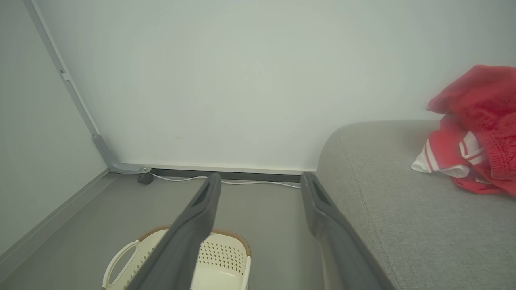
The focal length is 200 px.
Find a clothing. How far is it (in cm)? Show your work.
Location: (475, 133)
Edges: (463, 74), (463, 188)
Size in pixels = 188 - 74 = 114 px
Physical size ~ 15.8 cm
Depth = focal length * physical size / size in pixels = 200 * 15.8 / 114 = 27.7 cm
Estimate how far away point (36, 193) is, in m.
0.665
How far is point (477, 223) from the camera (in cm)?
22.1
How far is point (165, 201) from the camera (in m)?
0.837
